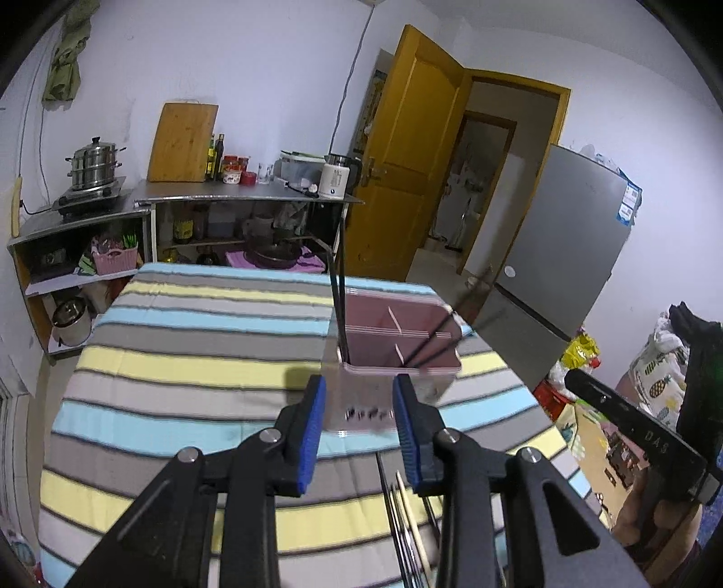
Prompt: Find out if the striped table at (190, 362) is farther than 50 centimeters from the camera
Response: No.

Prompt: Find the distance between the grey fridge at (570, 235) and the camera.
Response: Roughly 90.6 centimeters.

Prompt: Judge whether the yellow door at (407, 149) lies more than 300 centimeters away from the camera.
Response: No.

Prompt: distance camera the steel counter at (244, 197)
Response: Roughly 106.3 centimeters.

